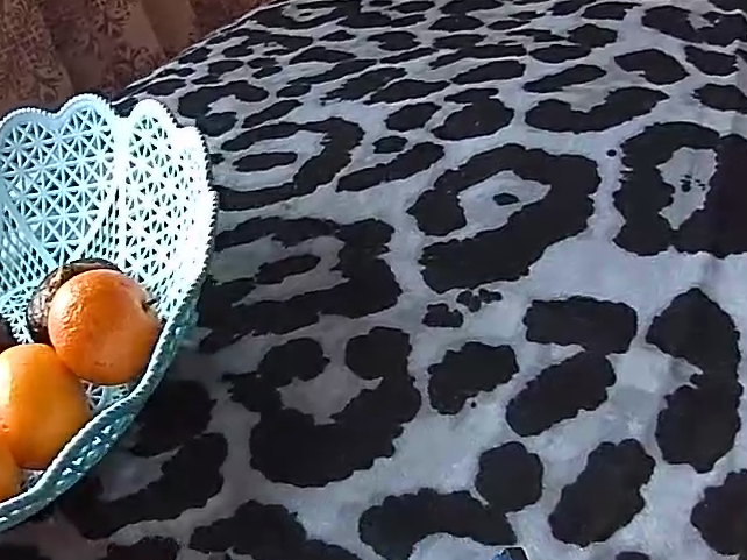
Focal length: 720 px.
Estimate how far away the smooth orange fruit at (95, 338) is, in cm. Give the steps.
Actual span ≈ 3.6 cm
Endpoints: (77, 375), (126, 277)
Span in pixels = √((126 - 77)² + (375 - 277)²) = 110 px
Distance = focal length · actual span / span in pixels = 720 · 3.6 / 110 = 23.6 cm
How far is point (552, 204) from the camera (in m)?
0.248
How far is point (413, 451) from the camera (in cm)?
19.9
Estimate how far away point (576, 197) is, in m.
0.247
